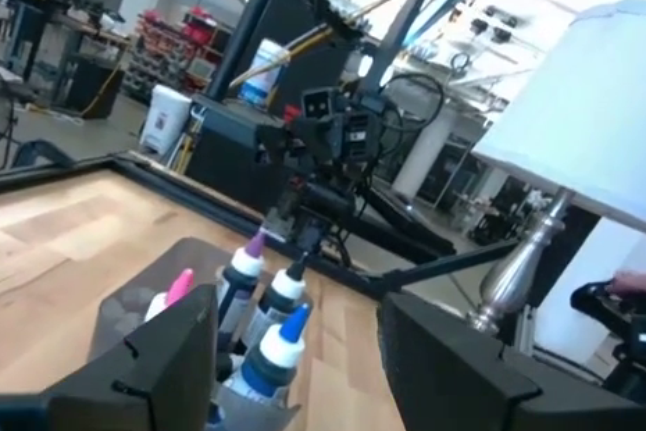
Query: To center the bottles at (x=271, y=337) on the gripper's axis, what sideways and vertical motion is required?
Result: 4 mm left and 114 mm down
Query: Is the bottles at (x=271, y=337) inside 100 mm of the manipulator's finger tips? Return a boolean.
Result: False
